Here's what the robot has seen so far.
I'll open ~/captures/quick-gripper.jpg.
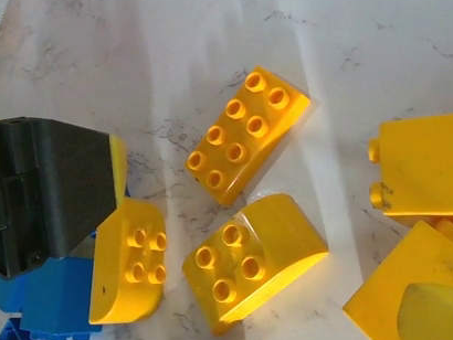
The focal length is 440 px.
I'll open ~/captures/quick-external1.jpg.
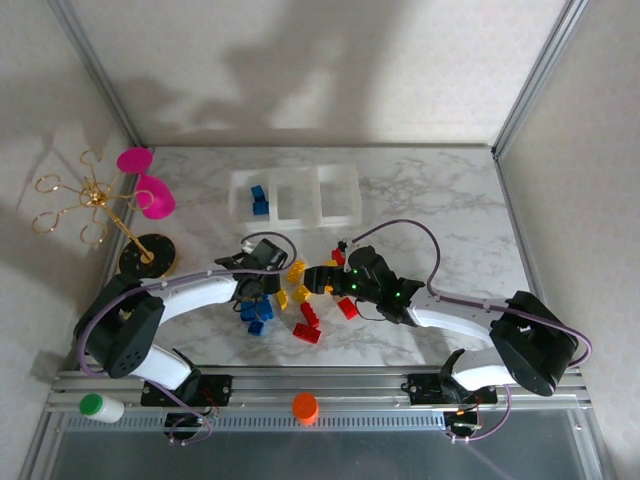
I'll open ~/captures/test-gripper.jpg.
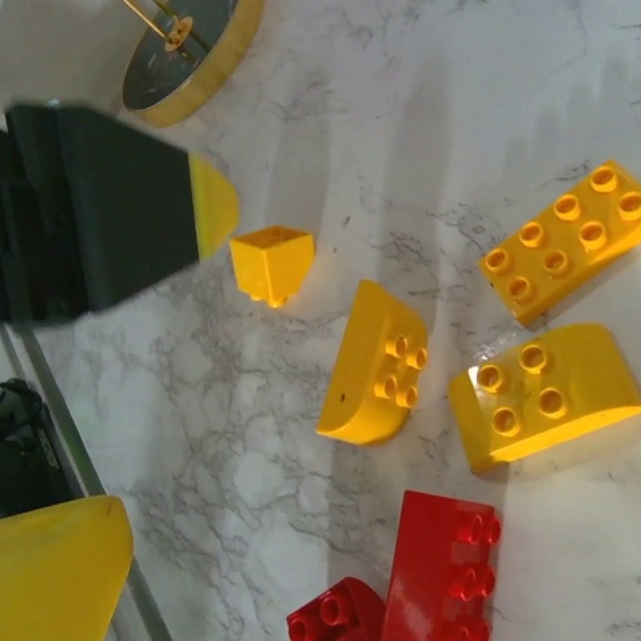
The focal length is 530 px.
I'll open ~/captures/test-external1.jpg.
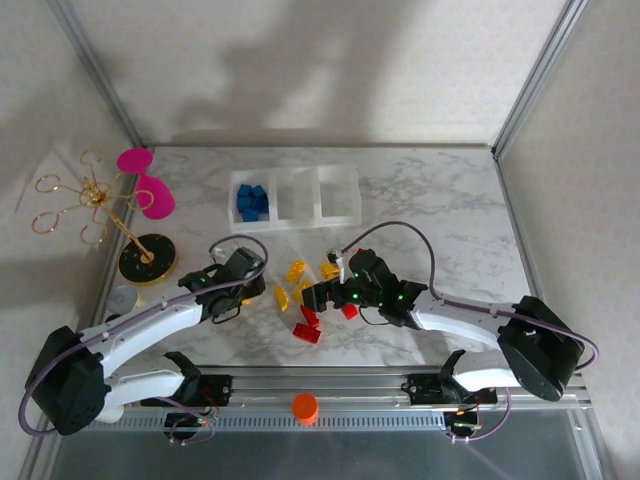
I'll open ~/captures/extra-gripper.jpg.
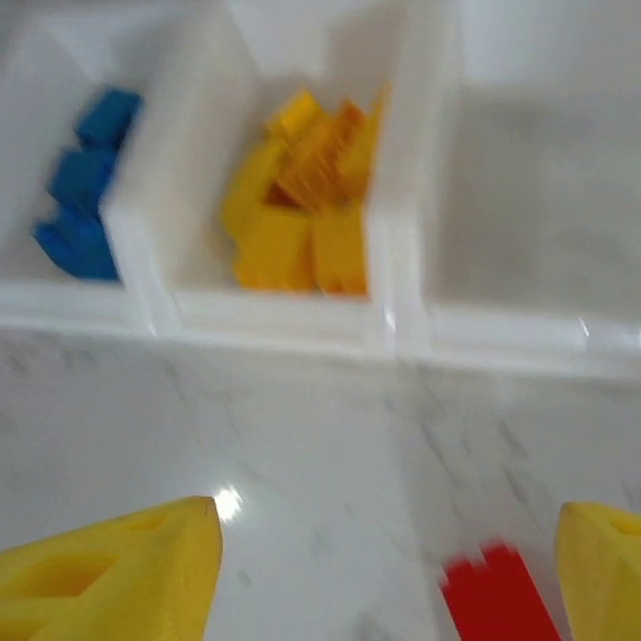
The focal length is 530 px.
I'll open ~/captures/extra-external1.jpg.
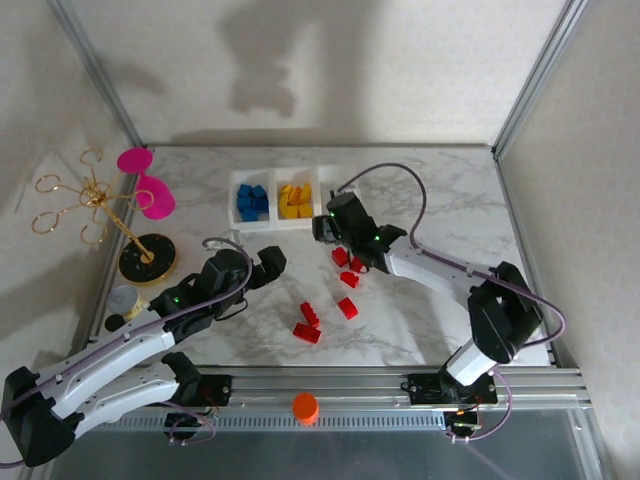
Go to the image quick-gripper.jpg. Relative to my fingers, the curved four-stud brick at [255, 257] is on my right.
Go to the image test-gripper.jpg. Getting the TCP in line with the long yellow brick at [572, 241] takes seven centimetres to the right and two centimetres up.
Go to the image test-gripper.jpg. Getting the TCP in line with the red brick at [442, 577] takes two centimetres to the right and six centimetres down.
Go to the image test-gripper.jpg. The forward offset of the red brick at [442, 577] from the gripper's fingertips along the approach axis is four centimetres.
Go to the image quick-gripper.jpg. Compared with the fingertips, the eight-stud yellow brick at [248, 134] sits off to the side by three centimetres to the right.
